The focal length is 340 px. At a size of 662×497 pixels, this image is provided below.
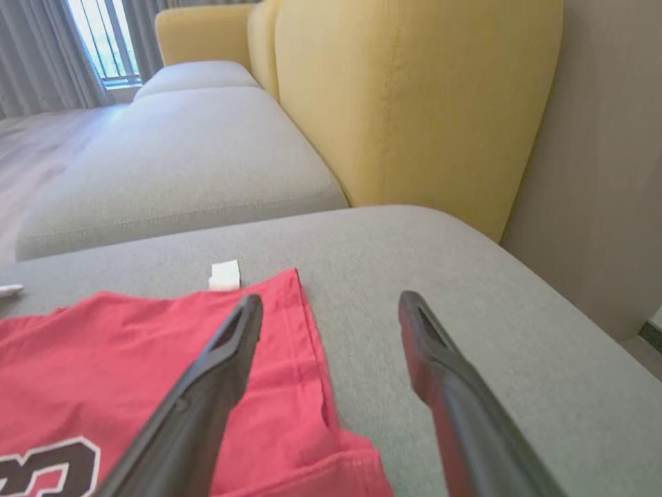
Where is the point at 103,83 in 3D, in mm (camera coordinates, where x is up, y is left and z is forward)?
(1462, 2011, 3038)

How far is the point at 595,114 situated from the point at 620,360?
41.3 centimetres

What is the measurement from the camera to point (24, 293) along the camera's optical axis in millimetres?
308

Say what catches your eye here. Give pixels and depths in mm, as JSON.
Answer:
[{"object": "yellow backrest", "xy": [409, 89], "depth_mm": 500}]

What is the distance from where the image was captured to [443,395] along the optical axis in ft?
0.241

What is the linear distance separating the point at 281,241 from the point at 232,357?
0.311 metres

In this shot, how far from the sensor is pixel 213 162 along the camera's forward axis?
25.21 inches

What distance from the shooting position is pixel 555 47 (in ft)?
1.680

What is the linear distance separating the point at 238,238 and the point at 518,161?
49.8 cm

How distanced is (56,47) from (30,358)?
3.661 meters

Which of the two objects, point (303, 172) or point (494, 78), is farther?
point (303, 172)

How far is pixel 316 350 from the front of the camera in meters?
0.243

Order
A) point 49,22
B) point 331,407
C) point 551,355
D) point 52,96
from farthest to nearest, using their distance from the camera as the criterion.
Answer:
point 52,96 → point 49,22 → point 551,355 → point 331,407

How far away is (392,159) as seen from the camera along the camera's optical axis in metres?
0.558

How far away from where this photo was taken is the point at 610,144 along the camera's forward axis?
496 mm

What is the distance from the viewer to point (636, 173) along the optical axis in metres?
0.471

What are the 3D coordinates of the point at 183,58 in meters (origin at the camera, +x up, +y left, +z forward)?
(1.288, 1.000, 2.370)

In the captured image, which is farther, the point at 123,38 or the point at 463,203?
the point at 123,38
